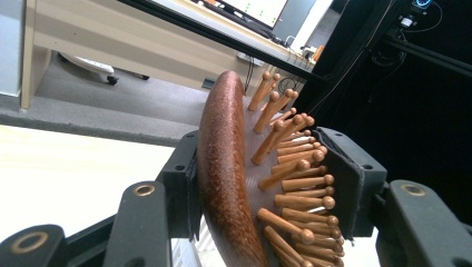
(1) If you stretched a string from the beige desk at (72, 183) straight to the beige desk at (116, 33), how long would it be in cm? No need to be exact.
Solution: 106cm
